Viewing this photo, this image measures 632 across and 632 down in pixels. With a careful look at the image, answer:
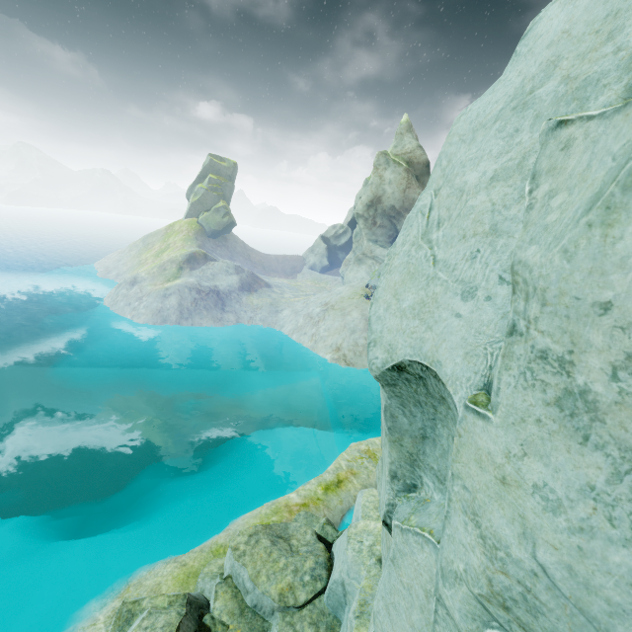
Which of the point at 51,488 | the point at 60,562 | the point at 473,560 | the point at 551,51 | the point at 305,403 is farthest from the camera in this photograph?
the point at 305,403

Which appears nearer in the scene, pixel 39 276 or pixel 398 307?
pixel 398 307

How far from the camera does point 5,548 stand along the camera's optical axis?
14.2 m

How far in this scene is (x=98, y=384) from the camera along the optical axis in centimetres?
3366

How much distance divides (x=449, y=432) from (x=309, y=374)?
3476 centimetres

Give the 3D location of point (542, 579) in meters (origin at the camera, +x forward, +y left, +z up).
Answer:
(0.83, -0.60, -0.69)

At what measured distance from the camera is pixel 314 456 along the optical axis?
22625 mm

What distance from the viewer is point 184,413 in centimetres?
3088

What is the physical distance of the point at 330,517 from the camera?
16859 mm

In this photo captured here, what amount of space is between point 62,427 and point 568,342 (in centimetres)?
4065

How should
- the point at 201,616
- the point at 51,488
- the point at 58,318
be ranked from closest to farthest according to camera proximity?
the point at 201,616, the point at 51,488, the point at 58,318

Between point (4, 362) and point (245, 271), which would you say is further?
point (245, 271)

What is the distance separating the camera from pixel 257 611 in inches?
366

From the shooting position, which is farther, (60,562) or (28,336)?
(28,336)

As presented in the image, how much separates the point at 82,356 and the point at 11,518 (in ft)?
76.7

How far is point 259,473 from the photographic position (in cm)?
2056

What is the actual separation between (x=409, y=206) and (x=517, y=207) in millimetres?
53795

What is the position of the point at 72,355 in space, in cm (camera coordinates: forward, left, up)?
(3719, 2865, -459)

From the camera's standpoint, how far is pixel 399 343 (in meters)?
1.74

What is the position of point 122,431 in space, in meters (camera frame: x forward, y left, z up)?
(31.22, 19.07, -11.37)

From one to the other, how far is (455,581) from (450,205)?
1.72 meters

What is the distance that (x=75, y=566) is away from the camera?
13742mm

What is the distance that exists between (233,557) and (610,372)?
12.5 meters
